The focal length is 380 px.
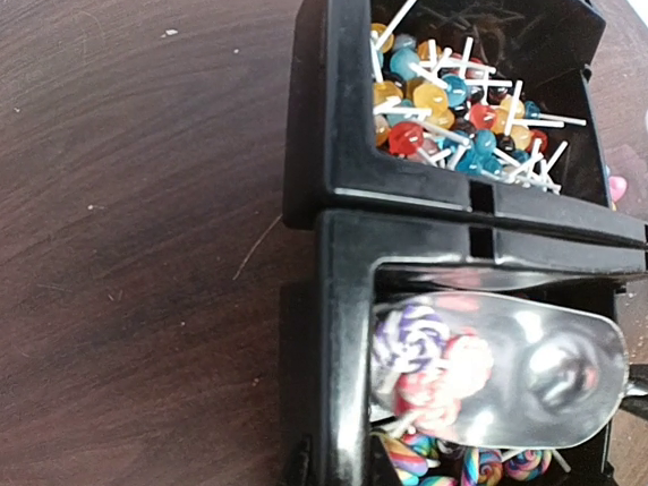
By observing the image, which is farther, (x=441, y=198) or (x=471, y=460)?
(x=471, y=460)

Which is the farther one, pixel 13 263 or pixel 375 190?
pixel 13 263

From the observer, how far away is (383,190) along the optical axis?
68 mm

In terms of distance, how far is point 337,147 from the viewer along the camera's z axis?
0.066 metres

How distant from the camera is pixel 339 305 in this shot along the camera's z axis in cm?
6.4

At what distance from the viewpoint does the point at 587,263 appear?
0.088 metres

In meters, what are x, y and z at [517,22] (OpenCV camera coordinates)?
(0.093, -0.108, 0.148)

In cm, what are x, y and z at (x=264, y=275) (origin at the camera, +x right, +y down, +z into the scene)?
(-3.3, 1.8, 20.9)

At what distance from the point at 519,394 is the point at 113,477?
20.9 centimetres

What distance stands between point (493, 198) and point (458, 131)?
0.099 metres

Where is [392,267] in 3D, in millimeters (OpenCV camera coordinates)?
(13, 5, 70)

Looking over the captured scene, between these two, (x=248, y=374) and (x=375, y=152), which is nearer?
(x=375, y=152)

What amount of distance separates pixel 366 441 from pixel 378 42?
0.148 meters

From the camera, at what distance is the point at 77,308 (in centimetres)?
18.4

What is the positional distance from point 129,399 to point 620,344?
24.1 cm

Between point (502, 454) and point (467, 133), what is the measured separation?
152 mm

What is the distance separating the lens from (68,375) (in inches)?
6.81

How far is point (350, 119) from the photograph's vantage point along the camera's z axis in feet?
0.225

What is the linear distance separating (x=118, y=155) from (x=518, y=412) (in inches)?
9.85

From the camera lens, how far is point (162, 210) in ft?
0.679

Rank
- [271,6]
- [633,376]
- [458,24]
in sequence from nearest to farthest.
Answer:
[633,376] → [458,24] → [271,6]

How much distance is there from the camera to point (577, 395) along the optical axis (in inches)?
4.80

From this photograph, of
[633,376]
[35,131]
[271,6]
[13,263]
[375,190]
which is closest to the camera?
[375,190]
